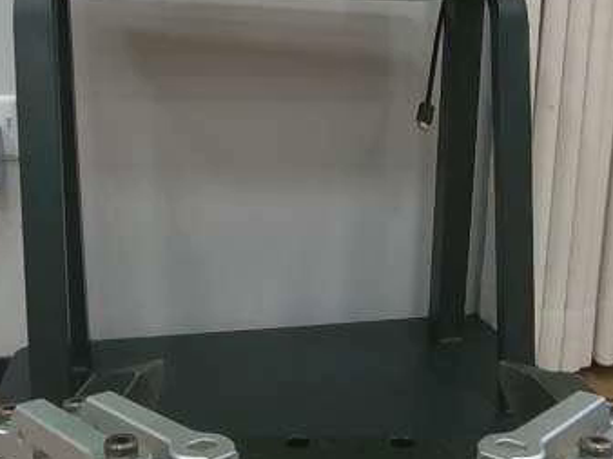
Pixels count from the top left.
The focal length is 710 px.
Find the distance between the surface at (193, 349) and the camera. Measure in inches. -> 40 in
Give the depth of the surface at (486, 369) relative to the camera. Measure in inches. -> 38 in
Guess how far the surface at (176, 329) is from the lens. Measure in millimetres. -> 1072 mm
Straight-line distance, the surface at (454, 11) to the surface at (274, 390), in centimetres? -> 54 cm
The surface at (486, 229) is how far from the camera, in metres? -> 1.06 m
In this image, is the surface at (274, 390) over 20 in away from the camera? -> yes
